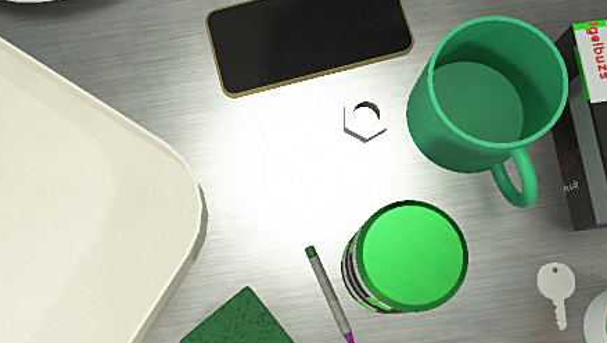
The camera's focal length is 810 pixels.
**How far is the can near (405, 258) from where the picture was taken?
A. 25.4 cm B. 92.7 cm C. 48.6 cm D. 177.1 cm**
C

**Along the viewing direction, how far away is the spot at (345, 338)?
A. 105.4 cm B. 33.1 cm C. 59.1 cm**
C

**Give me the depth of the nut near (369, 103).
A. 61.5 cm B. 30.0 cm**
A

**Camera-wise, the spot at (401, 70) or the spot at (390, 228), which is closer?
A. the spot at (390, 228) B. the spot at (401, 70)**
A

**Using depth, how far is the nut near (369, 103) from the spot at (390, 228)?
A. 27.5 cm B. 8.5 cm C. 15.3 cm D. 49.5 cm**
C

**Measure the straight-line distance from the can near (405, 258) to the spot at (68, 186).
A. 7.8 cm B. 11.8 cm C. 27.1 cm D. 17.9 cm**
C

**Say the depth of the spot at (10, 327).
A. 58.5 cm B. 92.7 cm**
A

